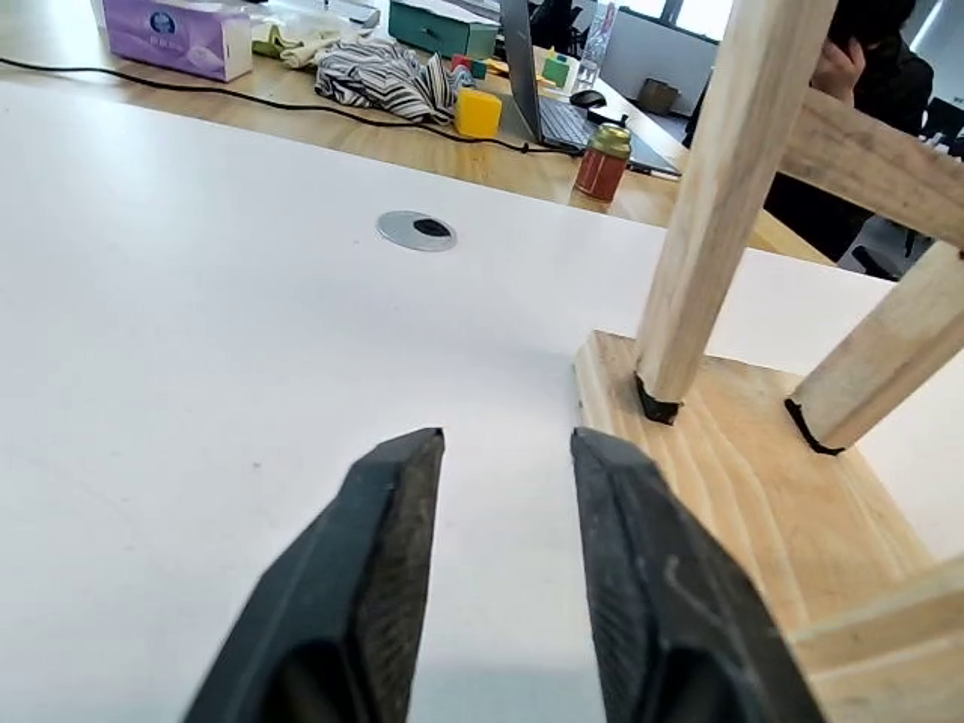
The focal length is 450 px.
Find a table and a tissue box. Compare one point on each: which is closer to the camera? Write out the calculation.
Table: at (505, 440), depth ≈ 21.3 cm
Tissue box: at (178, 35), depth ≈ 50.7 cm
Compare the depths: 21.3 < 50.7
Answer: table
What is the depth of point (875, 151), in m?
0.16
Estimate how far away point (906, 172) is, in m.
0.16
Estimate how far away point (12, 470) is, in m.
0.15
